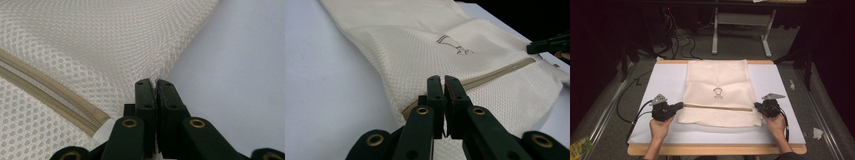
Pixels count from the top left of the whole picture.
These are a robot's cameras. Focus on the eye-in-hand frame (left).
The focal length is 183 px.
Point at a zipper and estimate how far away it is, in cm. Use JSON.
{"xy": [44, 93], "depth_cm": 12.6}
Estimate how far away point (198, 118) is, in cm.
7.3
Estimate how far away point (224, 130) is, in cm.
13.9
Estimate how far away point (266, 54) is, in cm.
17.1
